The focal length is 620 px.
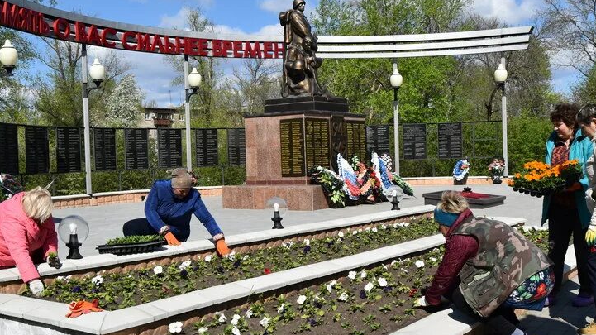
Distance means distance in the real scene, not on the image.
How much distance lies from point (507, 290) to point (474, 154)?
2151 cm

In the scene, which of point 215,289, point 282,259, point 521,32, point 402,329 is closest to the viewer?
point 402,329

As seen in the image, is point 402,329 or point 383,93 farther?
point 383,93

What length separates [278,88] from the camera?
162 feet

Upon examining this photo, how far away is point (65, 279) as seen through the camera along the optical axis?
19.9 ft

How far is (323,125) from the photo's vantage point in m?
15.5

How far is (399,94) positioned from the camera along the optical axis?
3256 centimetres

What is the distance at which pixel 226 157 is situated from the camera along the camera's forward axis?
24.1 meters

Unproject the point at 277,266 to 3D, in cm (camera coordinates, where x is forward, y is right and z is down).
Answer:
(704, -23, 112)

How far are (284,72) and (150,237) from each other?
9.96 meters

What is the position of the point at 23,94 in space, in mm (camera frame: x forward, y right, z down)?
(36245, -15763, -4168)

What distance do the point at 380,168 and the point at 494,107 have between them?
29073 mm

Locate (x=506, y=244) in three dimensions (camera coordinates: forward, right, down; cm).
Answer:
(454, 153, 56)

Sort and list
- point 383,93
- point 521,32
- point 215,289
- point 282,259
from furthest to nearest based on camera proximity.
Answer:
point 383,93, point 521,32, point 282,259, point 215,289

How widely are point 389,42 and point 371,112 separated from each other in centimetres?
1126

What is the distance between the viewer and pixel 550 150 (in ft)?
20.6

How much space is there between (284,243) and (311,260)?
52.4 inches

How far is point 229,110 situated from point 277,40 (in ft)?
73.8

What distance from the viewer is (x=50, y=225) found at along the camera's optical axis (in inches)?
235

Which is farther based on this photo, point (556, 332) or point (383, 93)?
point (383, 93)

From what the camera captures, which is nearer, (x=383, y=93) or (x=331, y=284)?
(x=331, y=284)

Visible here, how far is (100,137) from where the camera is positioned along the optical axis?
68.0 feet

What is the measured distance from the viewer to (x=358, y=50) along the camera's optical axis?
79.2 feet
